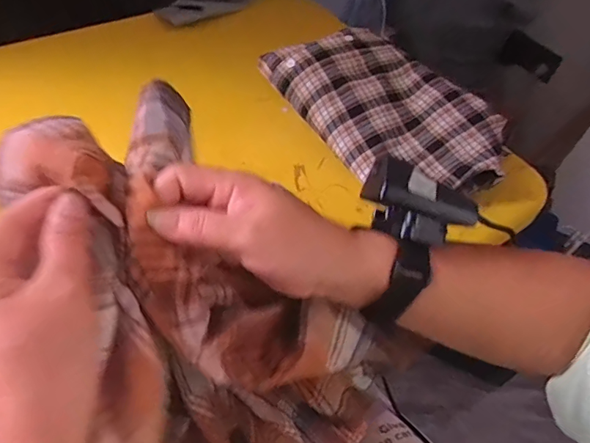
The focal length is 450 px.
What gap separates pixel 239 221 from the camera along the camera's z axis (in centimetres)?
24.5

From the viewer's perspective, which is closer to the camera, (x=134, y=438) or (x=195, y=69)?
(x=134, y=438)

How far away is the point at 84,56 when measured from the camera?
2.210ft

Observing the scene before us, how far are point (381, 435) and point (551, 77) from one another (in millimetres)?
1108

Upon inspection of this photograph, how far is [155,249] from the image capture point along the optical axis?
0.821ft

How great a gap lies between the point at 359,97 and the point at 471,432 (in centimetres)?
90.0

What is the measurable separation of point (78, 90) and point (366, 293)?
60.9cm

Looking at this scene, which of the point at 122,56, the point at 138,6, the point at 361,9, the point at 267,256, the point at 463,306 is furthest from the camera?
the point at 361,9

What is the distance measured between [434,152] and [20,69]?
1.897 ft

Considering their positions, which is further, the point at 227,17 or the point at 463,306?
the point at 227,17

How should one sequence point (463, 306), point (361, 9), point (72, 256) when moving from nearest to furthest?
point (72, 256)
point (463, 306)
point (361, 9)

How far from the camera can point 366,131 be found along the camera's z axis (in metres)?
0.524

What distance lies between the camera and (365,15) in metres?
0.940

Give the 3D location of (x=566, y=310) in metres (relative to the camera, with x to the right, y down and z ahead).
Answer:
(0.184, 0.060, 0.304)

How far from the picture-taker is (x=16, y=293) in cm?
20.5

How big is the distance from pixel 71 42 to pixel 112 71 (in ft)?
0.218

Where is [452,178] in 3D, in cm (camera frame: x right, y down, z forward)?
(17.3, -4.7, 49.3)

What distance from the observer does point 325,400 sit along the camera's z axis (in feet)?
1.328

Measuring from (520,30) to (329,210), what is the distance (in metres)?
1.008

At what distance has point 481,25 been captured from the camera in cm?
121.6

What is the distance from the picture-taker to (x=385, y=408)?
0.591 meters

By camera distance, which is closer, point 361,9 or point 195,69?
point 195,69

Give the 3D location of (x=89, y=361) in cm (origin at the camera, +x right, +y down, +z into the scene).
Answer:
(-9.6, 6.5, 20.9)
